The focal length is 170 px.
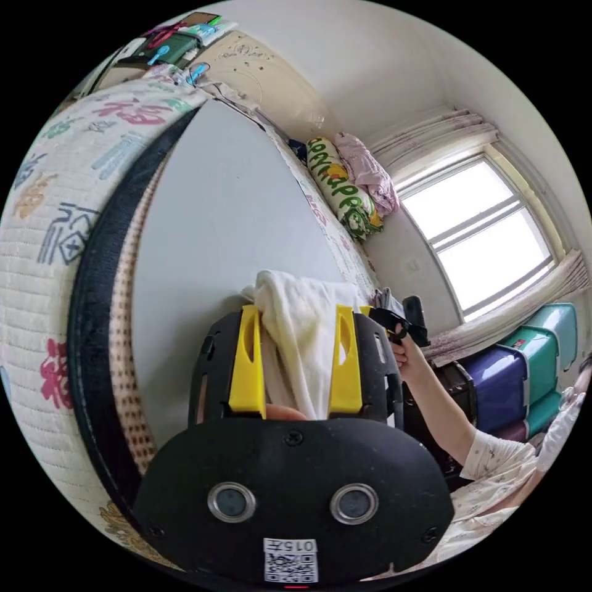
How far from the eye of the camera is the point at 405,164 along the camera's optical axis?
121.6 cm

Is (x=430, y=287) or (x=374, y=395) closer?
(x=374, y=395)

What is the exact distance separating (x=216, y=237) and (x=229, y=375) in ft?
0.578

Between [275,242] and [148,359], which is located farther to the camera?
[275,242]

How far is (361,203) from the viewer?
108.4 cm

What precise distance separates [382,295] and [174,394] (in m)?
0.814

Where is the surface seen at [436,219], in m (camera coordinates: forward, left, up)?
(1.314, -1.426, 0.847)

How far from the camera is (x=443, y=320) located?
3.607 ft

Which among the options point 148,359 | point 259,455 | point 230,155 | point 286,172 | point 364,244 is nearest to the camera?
point 259,455

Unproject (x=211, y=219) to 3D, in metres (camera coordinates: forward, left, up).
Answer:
(0.192, 0.111, 0.106)

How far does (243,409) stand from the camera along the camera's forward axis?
0.061 metres

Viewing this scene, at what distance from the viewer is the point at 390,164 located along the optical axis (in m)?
1.324

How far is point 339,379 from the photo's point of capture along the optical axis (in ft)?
0.233

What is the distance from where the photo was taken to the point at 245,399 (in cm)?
6.3

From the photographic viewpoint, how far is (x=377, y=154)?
1.404 m

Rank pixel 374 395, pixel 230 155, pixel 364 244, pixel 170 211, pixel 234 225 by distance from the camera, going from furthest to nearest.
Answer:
pixel 364 244 > pixel 230 155 > pixel 234 225 > pixel 170 211 > pixel 374 395

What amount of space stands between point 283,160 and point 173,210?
0.810 meters

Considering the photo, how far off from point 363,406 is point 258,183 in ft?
1.443

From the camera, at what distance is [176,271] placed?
0.442 ft

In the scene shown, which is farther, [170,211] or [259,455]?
[170,211]

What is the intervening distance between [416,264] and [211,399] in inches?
64.88

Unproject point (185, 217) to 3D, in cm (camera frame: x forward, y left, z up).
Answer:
(16.1, 12.9, 9.8)

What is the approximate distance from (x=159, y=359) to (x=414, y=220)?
6.095ft
